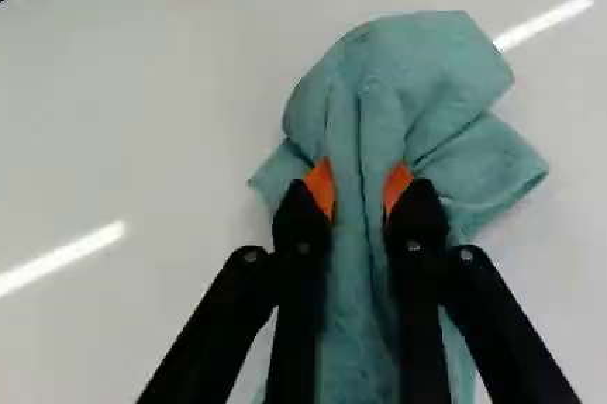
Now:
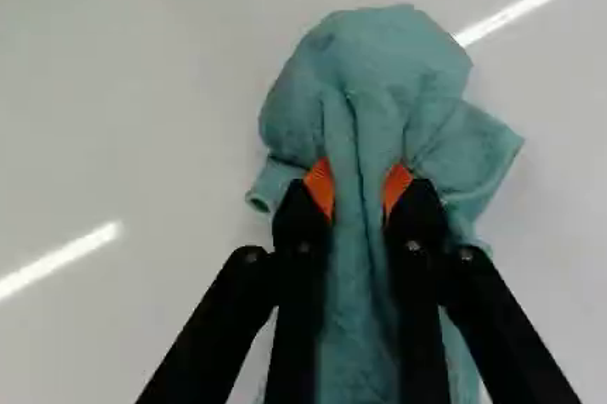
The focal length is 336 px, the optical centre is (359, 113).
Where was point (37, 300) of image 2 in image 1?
[76, 363]
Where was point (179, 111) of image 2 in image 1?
[230, 157]
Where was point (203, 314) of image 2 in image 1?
on the gripper
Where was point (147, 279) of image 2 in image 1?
hidden
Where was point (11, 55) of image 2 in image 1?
[55, 86]
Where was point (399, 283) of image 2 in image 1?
on the gripper
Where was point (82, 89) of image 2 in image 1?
[128, 127]
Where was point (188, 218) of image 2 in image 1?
hidden
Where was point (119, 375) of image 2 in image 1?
out of view
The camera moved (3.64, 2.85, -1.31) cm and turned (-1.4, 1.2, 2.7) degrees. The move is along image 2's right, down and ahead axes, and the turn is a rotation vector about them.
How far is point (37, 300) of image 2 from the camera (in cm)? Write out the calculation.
In image 1: (76, 363)
Lens distortion: too large to triangulate
Depth ~ 18.5 cm
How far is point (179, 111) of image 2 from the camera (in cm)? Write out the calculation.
In image 1: (230, 157)
Lens distortion: small
Corrected for the turn = (230, 157) rotated by (1.4, -1.2, -2.7) degrees = (224, 155)
Shift in x = 224 - 179 = 45 px
Pixels from centre = 224 - 359 = -135 px
Depth = (focal length * move right - pixels from centre * move ahead) / shift = (336 * 3.64 - (-135) * (-1.31)) / 45 = (1223.04 - 176.85) / 45 = 1046.19 / 45 = 23.2 cm
